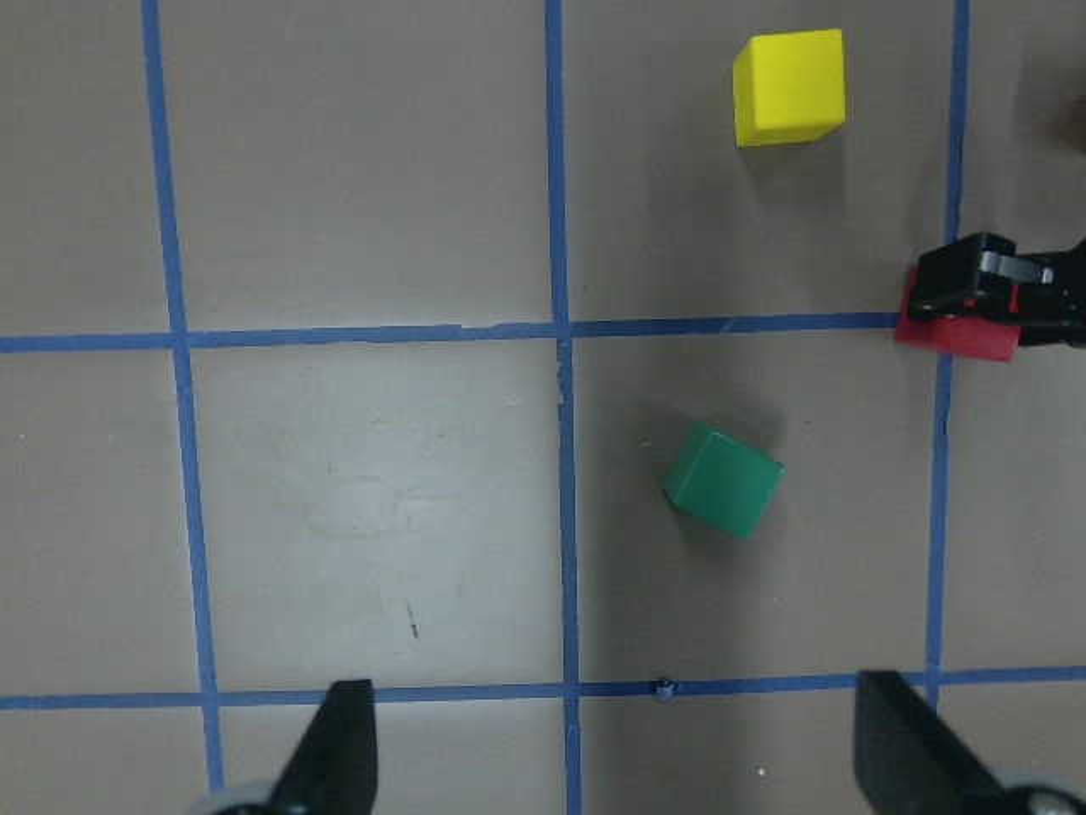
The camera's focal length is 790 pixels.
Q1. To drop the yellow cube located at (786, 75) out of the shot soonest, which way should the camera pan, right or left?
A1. Left

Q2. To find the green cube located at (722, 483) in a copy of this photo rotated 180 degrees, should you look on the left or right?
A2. Left

